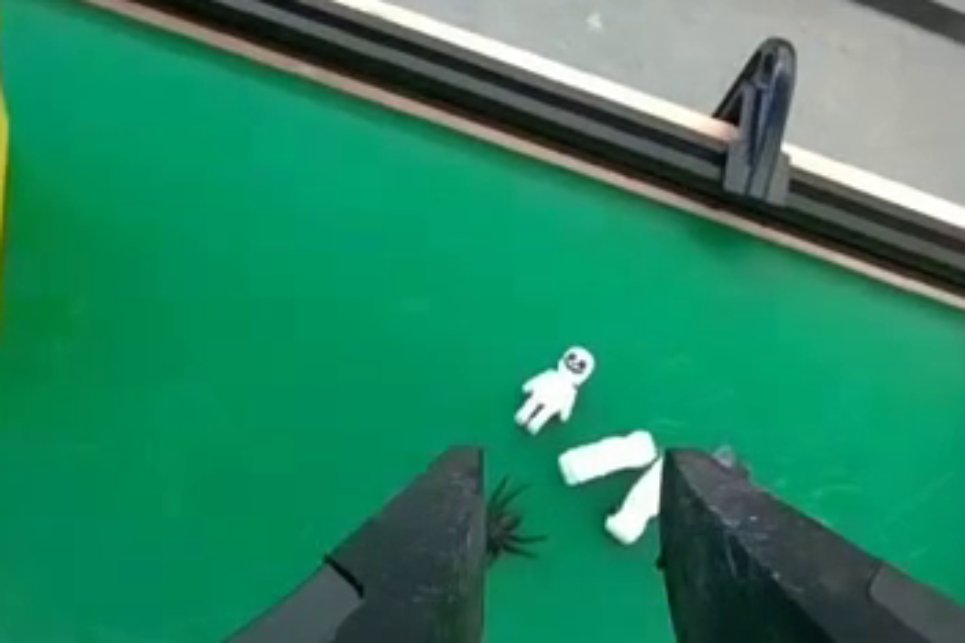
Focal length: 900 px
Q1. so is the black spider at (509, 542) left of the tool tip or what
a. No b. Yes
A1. b. Yes

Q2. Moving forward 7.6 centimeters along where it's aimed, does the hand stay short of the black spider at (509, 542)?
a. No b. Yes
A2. b. Yes

